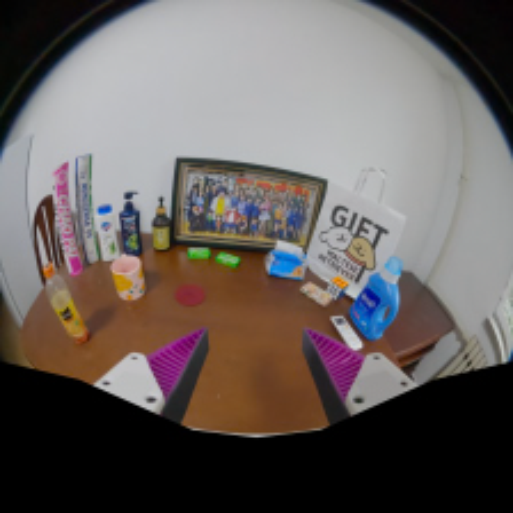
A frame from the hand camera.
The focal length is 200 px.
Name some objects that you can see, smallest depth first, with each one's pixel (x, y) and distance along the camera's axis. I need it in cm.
blue detergent bottle: [376, 305]; 48.2 cm
white remote control: [349, 335]; 49.3 cm
patterned mug: [127, 271]; 50.8 cm
white shampoo bottle: [106, 227]; 53.6 cm
red round coaster: [188, 294]; 55.8 cm
dark blue pump bottle: [129, 218]; 57.3 cm
white gift bag: [353, 237]; 62.9 cm
blue tissue pack: [280, 264]; 70.0 cm
green small packet: [193, 253]; 71.8 cm
green small packet: [227, 259]; 72.0 cm
framed group photo: [214, 202]; 75.4 cm

